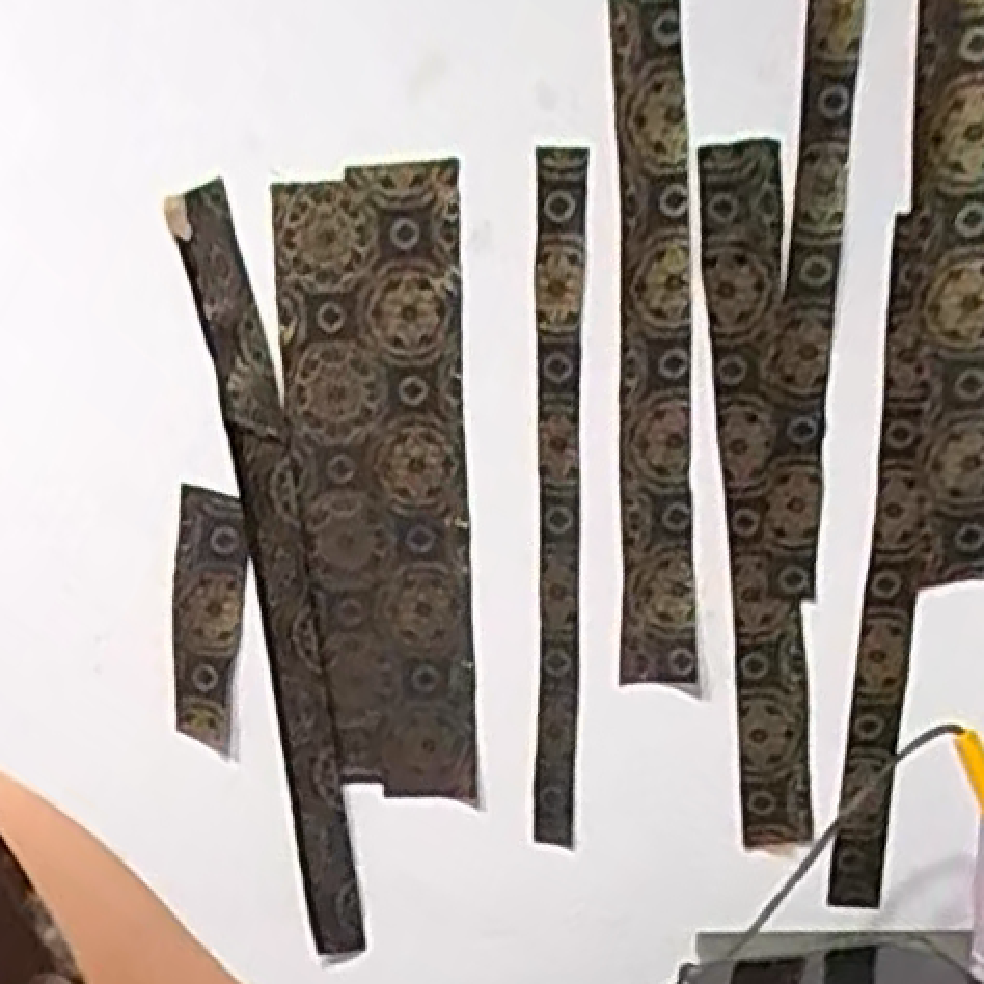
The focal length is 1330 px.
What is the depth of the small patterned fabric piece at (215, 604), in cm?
90.2
